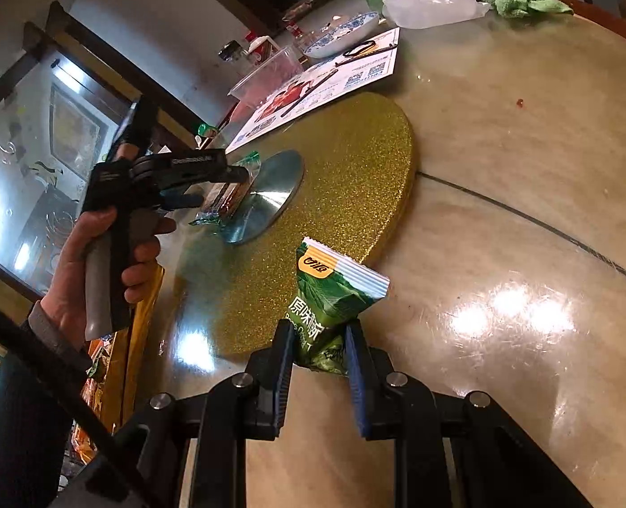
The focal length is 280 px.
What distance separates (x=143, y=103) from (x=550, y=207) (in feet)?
1.010

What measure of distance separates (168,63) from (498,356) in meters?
2.114

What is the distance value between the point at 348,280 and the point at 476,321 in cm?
6.6

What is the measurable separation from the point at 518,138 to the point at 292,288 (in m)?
0.187

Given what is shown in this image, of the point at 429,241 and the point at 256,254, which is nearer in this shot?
the point at 429,241

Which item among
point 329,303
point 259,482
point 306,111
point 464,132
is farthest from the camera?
point 306,111

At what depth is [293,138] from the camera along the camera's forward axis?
11.65 inches

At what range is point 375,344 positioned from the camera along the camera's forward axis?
0.142 m

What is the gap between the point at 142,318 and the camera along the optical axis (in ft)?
0.925

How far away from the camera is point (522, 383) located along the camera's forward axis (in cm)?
8.4

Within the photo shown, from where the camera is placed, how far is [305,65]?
1.495 feet

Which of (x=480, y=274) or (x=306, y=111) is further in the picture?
(x=306, y=111)

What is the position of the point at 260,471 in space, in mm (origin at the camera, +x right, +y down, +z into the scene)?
(-36, 145, 140)

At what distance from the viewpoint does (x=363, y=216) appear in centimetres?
17.2

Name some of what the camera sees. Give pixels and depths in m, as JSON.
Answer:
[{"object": "gold turntable", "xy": [345, 169], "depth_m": 0.207}]

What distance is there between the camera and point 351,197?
188 millimetres

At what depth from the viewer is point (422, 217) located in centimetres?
16.1

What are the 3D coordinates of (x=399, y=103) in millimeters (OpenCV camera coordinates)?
(84, -148, 232)
